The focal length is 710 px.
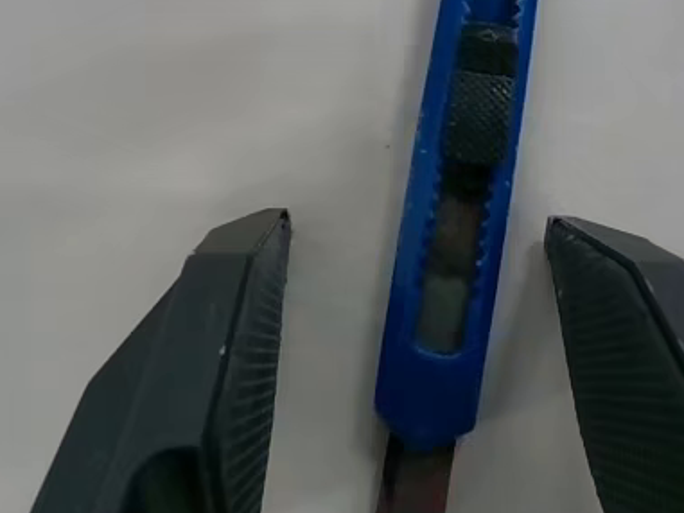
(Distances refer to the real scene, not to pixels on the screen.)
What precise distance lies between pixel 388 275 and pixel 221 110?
35mm

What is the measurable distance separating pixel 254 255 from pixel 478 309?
0.033 metres

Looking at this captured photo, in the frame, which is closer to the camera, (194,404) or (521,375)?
(194,404)

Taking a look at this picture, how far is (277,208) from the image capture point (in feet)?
0.337

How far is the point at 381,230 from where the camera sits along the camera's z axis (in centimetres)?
10.3

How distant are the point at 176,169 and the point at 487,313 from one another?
0.050 meters

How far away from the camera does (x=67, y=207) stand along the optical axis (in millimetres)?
106

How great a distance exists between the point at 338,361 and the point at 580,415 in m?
0.034

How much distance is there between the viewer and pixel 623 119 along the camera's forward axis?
0.104 meters

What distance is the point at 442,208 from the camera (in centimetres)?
9.9

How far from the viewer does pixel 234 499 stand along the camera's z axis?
2.76 inches

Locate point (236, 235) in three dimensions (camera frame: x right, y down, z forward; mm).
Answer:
(-13, -3, 89)

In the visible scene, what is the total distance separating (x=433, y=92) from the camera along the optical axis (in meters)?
0.102

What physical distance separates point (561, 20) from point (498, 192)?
0.104ft

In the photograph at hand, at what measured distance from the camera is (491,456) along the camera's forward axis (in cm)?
9.9

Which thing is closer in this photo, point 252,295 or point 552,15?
point 252,295

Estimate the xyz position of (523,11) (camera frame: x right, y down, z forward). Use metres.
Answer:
(0.027, -0.037, 0.104)

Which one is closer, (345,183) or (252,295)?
(252,295)

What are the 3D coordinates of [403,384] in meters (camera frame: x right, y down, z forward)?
(0.008, 0.017, 0.095)

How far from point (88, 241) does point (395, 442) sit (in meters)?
0.052

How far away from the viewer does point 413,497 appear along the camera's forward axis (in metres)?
0.096
